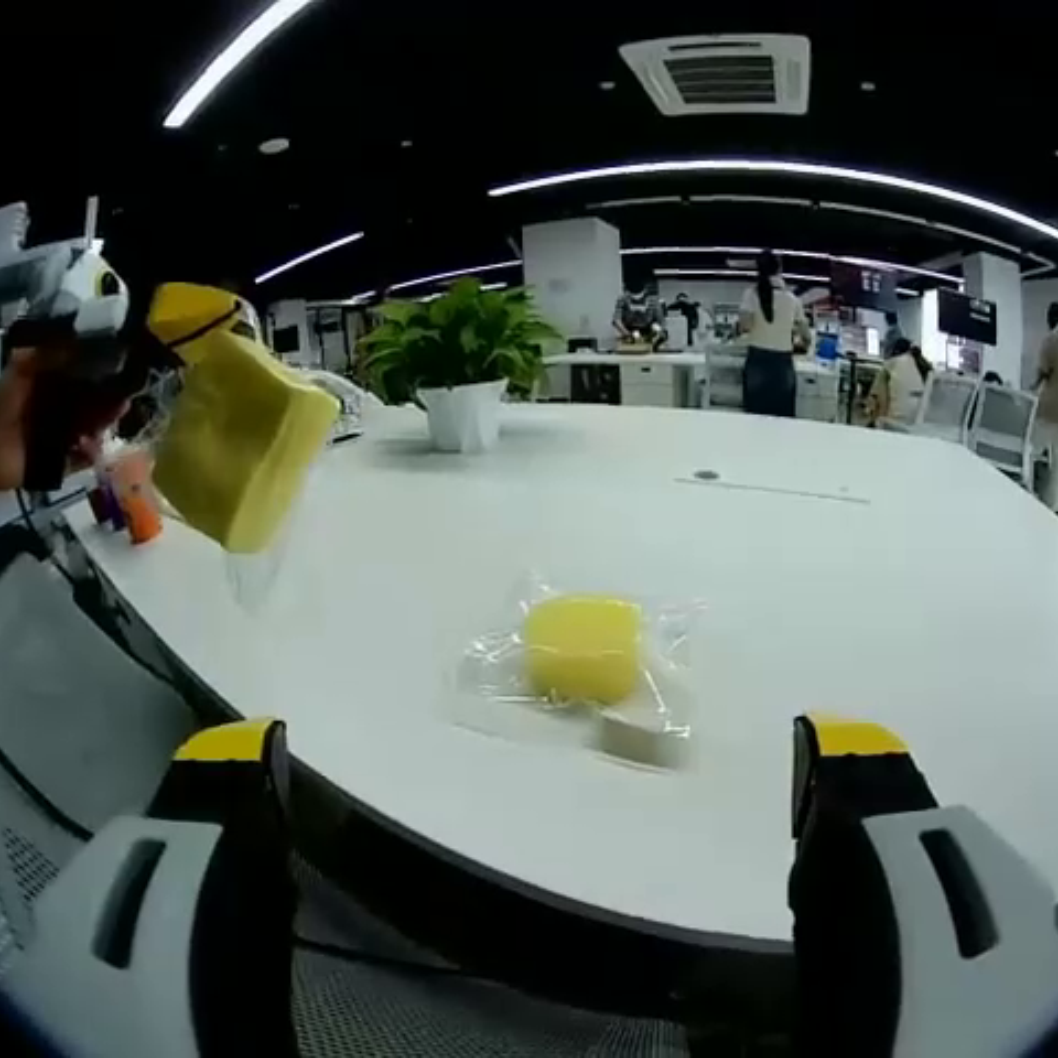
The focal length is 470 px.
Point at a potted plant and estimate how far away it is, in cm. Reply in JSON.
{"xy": [446, 353], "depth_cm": 76.6}
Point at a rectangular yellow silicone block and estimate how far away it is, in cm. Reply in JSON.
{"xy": [578, 638], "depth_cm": 27.2}
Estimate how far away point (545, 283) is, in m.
5.411
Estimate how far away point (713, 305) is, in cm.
540.6
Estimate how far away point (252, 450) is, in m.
0.167
